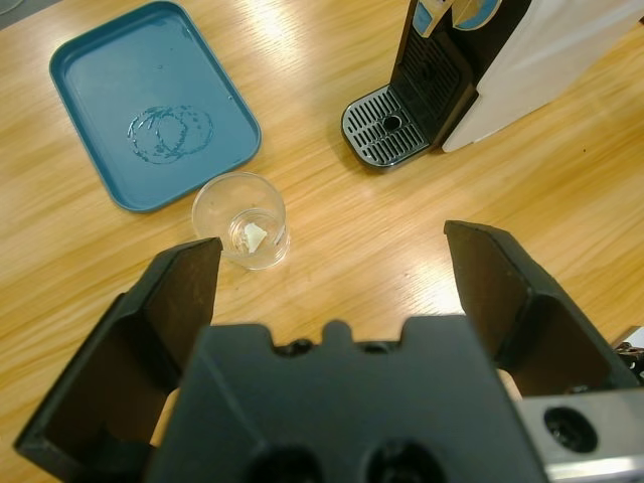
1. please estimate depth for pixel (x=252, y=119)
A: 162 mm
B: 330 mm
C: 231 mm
B
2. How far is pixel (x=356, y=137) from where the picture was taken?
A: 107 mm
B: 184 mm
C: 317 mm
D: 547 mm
C
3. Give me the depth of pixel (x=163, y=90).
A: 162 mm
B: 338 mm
B
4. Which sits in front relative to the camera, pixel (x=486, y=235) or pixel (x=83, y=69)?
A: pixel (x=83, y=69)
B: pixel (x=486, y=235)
B
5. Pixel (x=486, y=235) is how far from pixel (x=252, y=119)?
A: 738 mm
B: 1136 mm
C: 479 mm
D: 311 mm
D
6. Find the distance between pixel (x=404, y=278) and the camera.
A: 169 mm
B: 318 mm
B
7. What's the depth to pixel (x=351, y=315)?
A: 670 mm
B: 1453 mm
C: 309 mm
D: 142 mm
C
